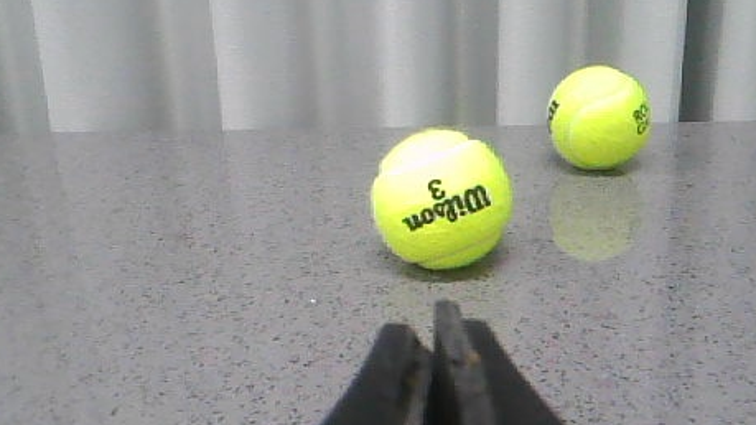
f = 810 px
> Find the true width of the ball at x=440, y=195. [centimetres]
roughly 6.3 cm
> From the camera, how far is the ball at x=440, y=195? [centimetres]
roughly 35.8 cm
